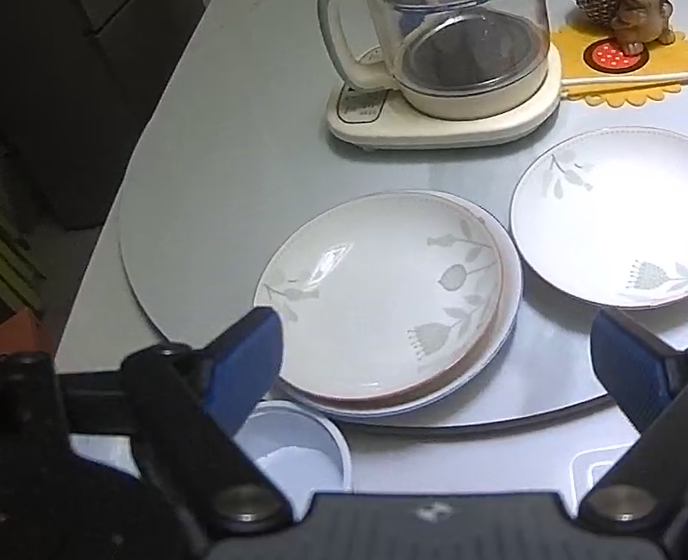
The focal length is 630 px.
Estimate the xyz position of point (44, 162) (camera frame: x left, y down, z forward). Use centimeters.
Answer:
(94.6, -32.3, 182.1)

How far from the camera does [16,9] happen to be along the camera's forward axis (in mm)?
1397

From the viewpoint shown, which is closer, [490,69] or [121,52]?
[490,69]

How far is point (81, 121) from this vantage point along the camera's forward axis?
1.657m

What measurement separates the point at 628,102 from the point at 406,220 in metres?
0.261

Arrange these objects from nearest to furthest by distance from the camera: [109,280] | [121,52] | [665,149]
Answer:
[665,149] < [109,280] < [121,52]

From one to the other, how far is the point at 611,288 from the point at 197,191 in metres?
0.438

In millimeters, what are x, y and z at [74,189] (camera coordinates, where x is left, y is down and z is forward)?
(861, -252, 1890)

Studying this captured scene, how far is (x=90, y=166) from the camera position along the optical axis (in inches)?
70.52

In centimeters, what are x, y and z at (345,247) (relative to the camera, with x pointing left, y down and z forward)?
(-0.1, -2.6, 50.5)

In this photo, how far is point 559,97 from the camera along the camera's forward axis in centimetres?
54.6

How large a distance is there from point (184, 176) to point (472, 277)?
0.385 metres

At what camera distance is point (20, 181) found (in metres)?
1.994

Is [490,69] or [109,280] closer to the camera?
[490,69]

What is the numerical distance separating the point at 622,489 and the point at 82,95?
1.766 metres

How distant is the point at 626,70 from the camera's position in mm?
577

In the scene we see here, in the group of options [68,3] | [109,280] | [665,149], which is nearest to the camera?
[665,149]

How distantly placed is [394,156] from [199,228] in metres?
0.208

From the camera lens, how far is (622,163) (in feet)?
1.606

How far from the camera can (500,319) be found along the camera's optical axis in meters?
0.405

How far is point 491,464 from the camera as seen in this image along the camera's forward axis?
409 millimetres

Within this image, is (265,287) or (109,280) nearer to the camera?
(265,287)

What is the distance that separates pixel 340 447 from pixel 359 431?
0.181ft
